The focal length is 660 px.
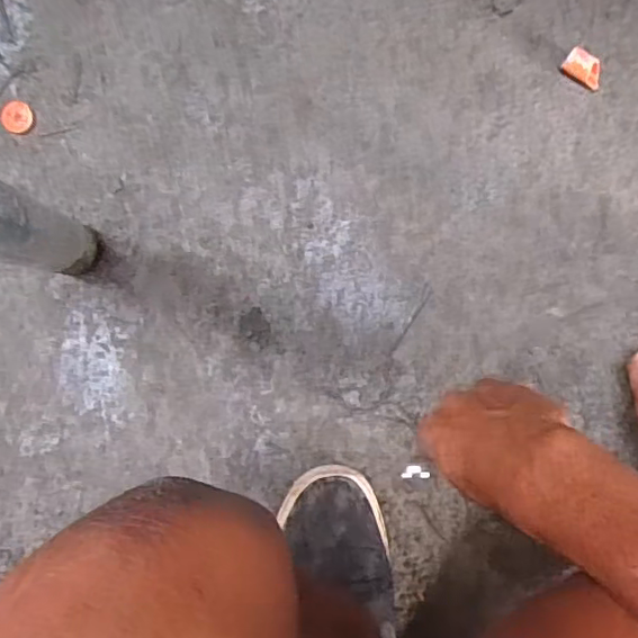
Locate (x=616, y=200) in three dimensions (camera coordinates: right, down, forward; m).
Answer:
(0.248, -0.099, 0.546)

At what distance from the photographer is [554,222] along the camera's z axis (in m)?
0.55

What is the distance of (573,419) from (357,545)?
0.20 meters

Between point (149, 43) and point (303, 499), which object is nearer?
point (303, 499)

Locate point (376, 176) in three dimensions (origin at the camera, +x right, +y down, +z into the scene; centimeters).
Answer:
(4.9, -12.3, 56.4)

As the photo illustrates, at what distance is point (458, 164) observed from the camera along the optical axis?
1.830 feet

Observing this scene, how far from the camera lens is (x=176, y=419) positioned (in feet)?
1.89

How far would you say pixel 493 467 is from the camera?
367mm

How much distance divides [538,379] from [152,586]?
0.44 meters

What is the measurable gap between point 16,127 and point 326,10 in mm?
293

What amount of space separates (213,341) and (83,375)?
11.6 cm

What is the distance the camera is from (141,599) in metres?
0.17

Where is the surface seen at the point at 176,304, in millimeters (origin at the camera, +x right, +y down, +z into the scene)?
(-125, -13, 579)

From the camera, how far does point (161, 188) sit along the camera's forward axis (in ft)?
1.90

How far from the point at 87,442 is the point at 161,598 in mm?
436

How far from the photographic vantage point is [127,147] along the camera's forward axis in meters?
0.59

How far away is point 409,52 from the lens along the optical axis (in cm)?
56.3

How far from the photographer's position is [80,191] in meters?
0.59

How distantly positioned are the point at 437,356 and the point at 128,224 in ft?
0.96
